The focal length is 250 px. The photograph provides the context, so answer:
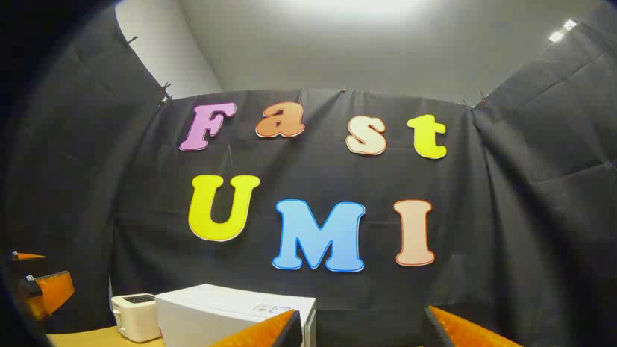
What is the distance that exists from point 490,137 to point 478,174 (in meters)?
0.208

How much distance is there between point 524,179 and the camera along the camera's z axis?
589mm

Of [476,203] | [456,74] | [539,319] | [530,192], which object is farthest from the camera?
[456,74]

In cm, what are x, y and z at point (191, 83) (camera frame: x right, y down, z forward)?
(-126.7, -110.6, 214.3)

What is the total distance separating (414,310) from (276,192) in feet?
2.519

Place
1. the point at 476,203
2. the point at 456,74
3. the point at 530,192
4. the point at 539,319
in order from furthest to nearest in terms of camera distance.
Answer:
the point at 456,74, the point at 476,203, the point at 530,192, the point at 539,319

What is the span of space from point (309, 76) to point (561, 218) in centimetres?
253.2

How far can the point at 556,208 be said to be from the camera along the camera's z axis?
1.360ft

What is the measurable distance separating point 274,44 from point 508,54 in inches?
89.06

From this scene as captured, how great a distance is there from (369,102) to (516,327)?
131.9 centimetres

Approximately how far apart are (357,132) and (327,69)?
1589mm

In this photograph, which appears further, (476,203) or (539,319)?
(476,203)

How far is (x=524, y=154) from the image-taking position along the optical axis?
0.603 meters

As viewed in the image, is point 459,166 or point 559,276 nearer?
point 559,276

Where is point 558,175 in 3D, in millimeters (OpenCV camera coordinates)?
(741, -41, 429)

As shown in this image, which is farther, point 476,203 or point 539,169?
point 476,203

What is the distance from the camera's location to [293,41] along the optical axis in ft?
6.714

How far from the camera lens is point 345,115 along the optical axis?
3.729 ft

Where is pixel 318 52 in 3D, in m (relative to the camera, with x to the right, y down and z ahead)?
(0.029, -1.371, 2.111)

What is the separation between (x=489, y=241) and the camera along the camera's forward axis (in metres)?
0.716

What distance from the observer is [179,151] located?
1101 millimetres

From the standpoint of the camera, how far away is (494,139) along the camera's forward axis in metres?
0.811

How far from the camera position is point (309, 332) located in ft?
1.628
